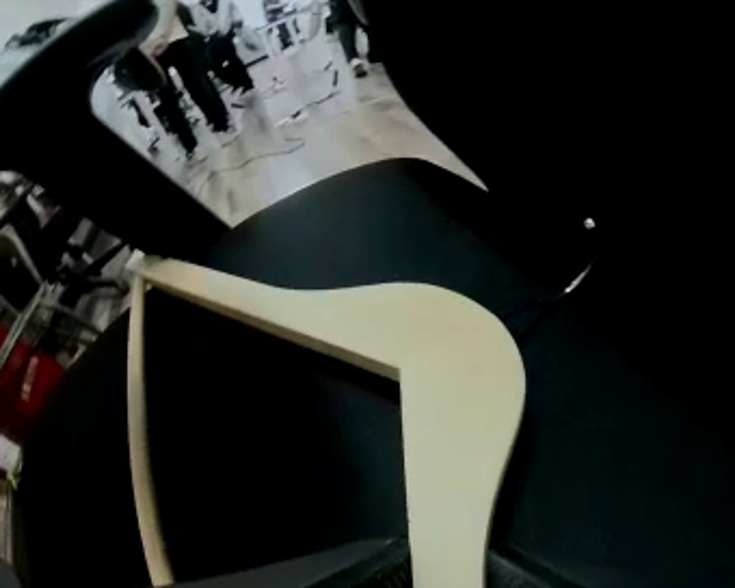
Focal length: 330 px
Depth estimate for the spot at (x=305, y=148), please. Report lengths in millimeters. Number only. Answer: 1800
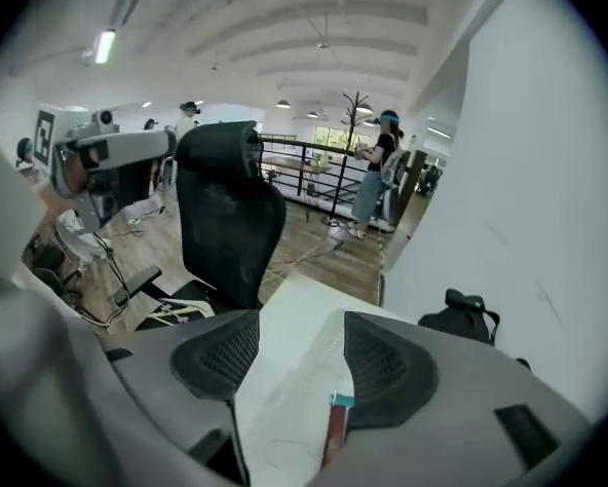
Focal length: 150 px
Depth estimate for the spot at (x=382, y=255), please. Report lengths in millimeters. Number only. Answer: 1832
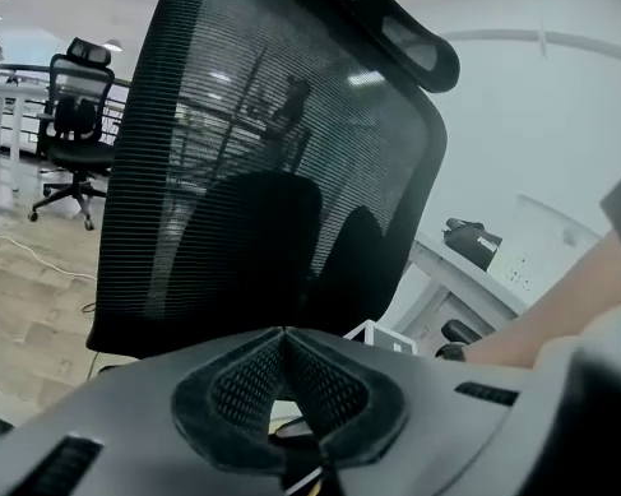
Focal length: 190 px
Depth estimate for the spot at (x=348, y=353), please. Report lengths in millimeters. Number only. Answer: 82
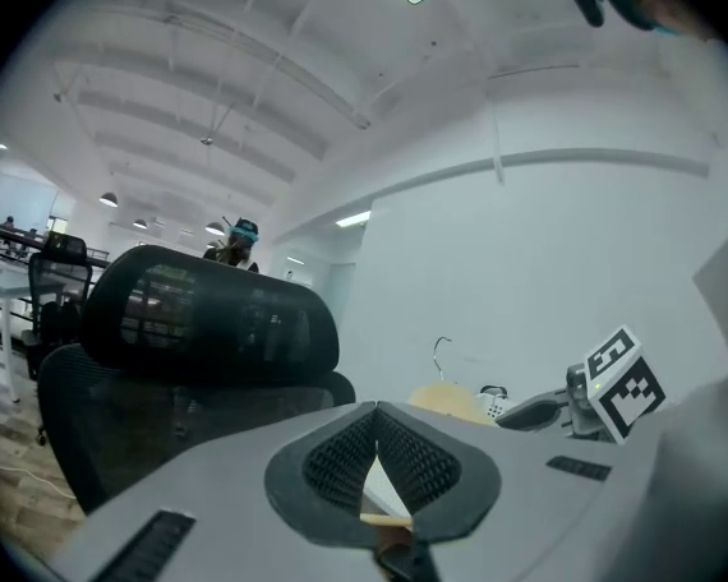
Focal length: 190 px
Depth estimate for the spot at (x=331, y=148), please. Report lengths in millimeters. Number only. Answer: 2709
